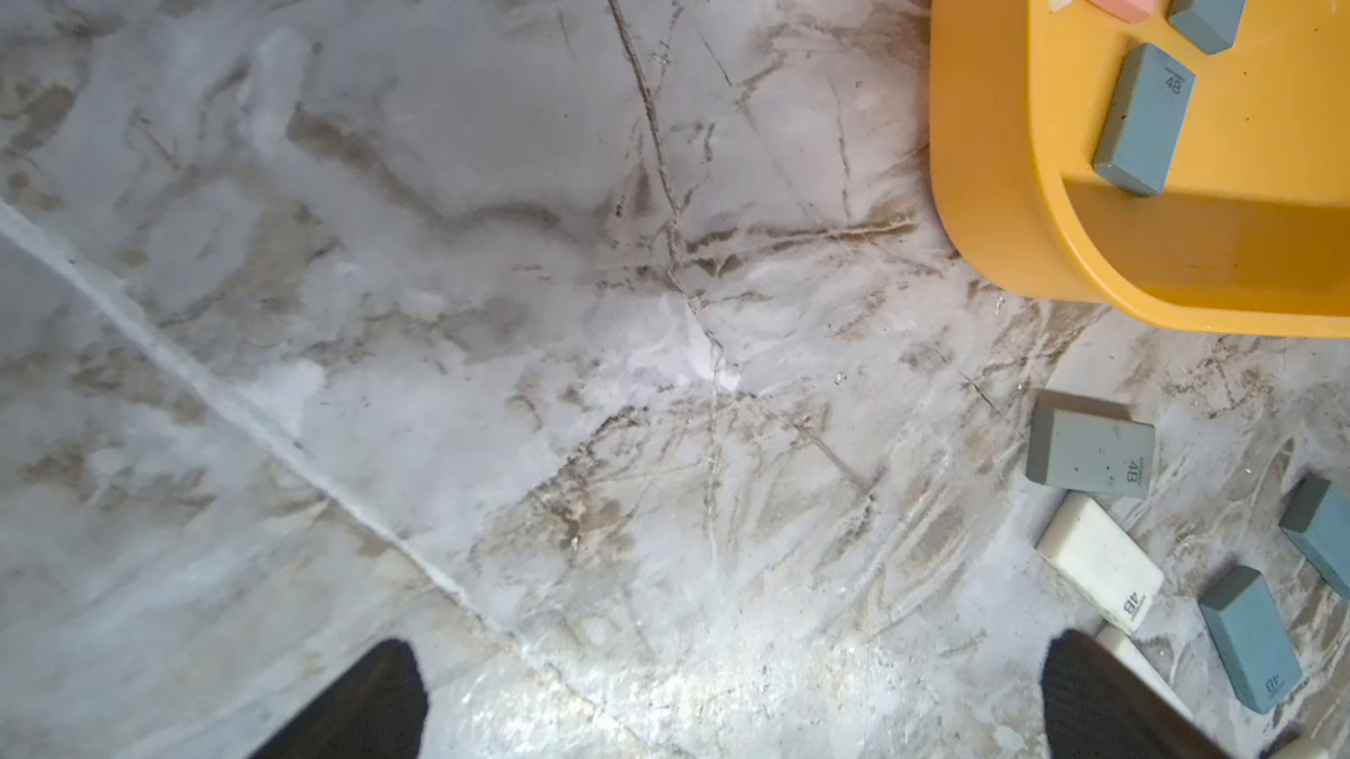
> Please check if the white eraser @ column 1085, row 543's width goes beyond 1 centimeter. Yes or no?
Yes.
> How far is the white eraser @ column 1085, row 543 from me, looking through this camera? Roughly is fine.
9 inches.
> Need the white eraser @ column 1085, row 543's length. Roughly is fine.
2 inches.
